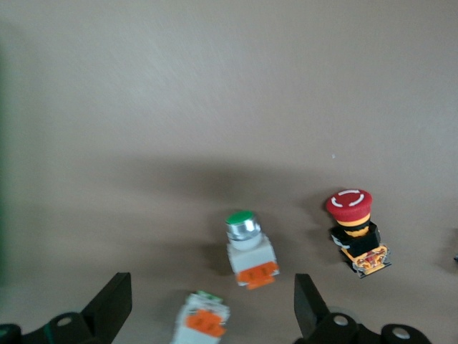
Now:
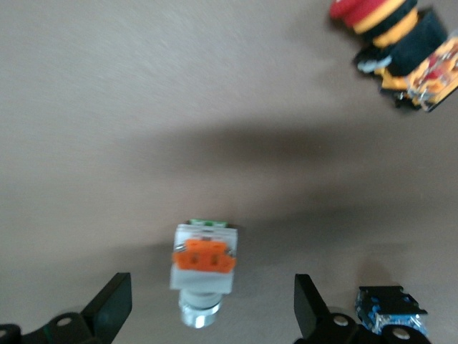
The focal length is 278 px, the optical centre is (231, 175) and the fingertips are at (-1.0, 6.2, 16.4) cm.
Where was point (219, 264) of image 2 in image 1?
[213, 330]
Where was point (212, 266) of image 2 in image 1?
[209, 330]
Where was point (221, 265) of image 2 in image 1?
[214, 331]
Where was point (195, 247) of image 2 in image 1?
[200, 315]
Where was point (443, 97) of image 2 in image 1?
[369, 273]
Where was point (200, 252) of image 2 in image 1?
[202, 318]
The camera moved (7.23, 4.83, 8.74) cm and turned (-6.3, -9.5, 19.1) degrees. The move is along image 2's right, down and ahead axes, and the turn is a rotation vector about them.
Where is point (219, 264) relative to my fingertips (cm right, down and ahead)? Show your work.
Same point in image 1: (213, 330)
Lens distortion: small
With the camera's turn undone = (213, 330) rotated by (6.3, 9.5, -19.1) degrees = (303, 285)
Disparity in x = 303 - 219 = 84 px
Pixels from centre = 303 - 231 = 72 px
Depth = (focal length * move right - pixels from centre * move ahead) / disparity = (278 * 7.23 - 72 * 8.74) / 84 = (2009.94 - 629.28) / 84 = 1380.66 / 84 = 16.4 cm
Right of the camera = (x - centre x) * depth / focal length = (219 - 231) * 16.4 / 278 = -0.7 cm
Down from the camera = (y - centre y) * depth / focal length = (264 - 175) * 16.4 / 278 = 5.3 cm
Offset = (right, down, depth) - fingertips = (-0.7, 5.3, 16.4) - (-1.0, 6.2, 16.4) = (0.3, -0.9, 0.0) cm
Would closing now pinch that exact spot? yes
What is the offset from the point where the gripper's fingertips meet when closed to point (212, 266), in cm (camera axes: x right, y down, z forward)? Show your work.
Same point in image 1: (209, 330)
Lens distortion: small
With the camera's turn undone = (209, 330) rotated by (6.3, 9.5, -19.1) degrees = (300, 286)
Disparity in x = 300 - 212 = 88 px
Pixels from centre = 300 - 231 = 69 px
Depth = (focal length * move right - pixels from centre * move ahead) / disparity = (278 * 7.23 - 69 * 8.74) / 88 = (2009.94 - 603.06) / 88 = 1406.88 / 88 = 16.0 cm
Right of the camera = (x - centre x) * depth / focal length = (212 - 231) * 16.0 / 278 = -1.1 cm
Down from the camera = (y - centre y) * depth / focal length = (266 - 175) * 16.0 / 278 = 5.2 cm
Offset = (right, down, depth) - fingertips = (-1.1, 5.2, 16.0) - (-1.0, 6.2, 16.4) = (-0.1, -1.0, -0.4) cm
Would closing now pinch that exact spot? maybe
